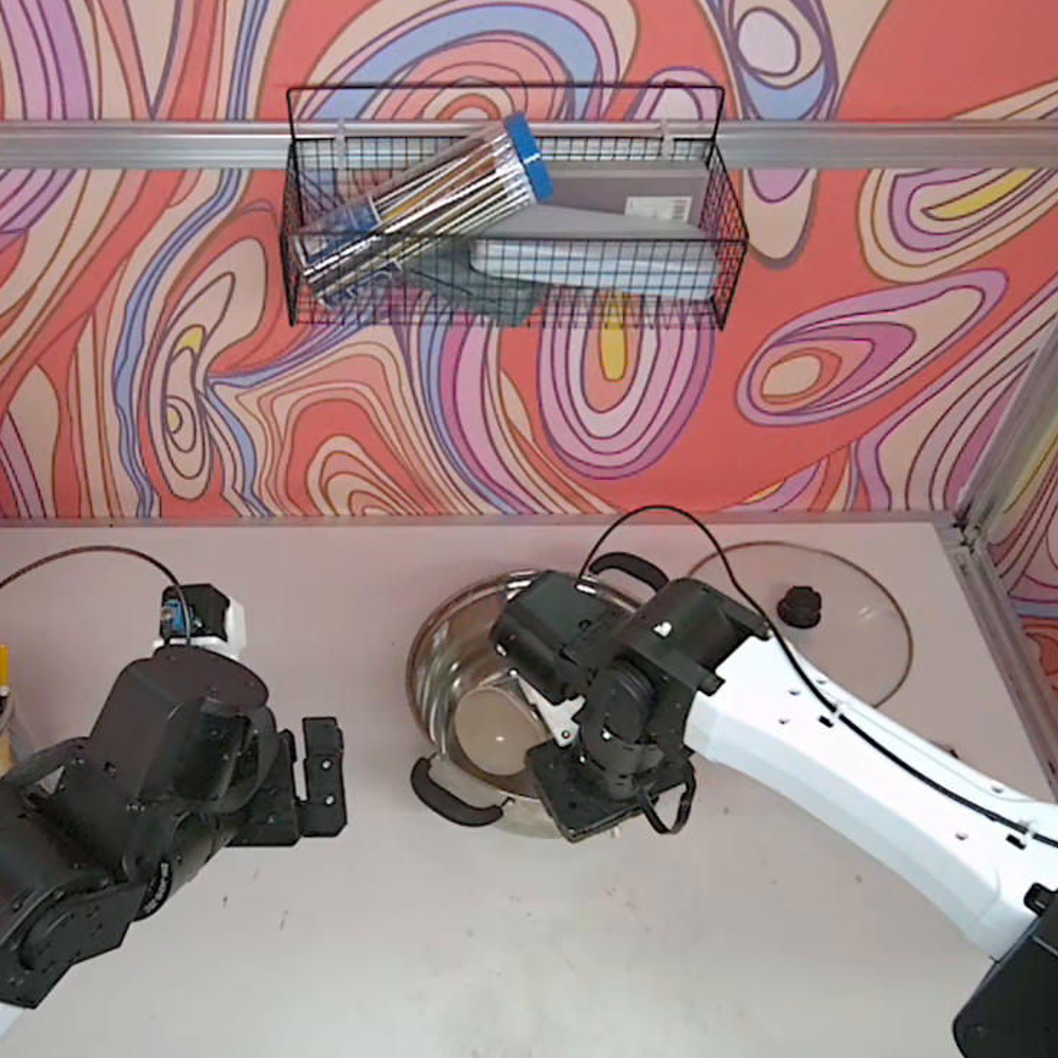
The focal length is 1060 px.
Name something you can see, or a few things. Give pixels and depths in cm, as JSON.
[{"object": "tube of pencils blue cap", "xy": [447, 199], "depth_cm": 80.0}, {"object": "white grey box in basket", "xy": [598, 225], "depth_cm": 90.1}]
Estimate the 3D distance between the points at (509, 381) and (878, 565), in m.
0.469
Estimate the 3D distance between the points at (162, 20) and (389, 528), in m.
0.580
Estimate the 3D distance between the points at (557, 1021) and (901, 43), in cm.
85.6
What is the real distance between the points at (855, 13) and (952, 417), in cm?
47.0
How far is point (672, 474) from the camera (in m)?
1.228
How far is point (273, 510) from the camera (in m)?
1.258
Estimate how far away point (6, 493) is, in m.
1.231
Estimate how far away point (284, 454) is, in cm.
119.5
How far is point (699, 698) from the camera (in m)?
0.540
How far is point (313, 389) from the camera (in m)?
1.132
